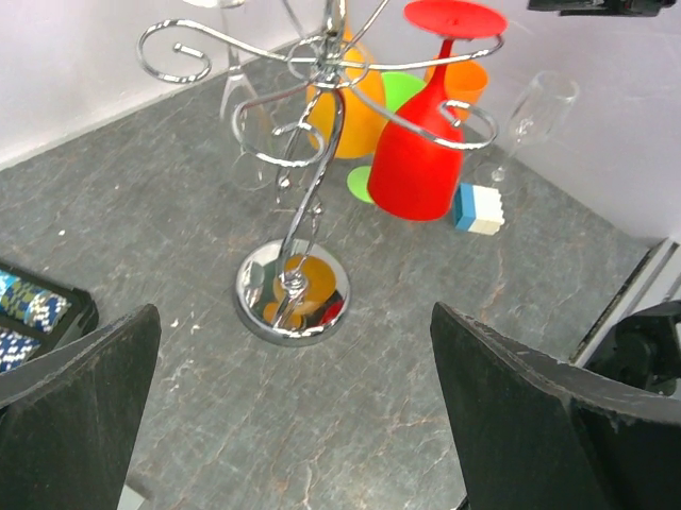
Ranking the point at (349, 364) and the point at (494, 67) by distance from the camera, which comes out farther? point at (494, 67)
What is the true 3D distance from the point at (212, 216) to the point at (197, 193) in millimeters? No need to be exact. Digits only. 46
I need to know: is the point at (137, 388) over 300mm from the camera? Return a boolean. false
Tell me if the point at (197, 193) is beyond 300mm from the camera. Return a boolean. true
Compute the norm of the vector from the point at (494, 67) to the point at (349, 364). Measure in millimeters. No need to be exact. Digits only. 561
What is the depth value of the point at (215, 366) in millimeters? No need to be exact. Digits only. 505
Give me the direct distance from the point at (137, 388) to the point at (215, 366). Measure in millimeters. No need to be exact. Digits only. 402
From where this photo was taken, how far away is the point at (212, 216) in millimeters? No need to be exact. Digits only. 620
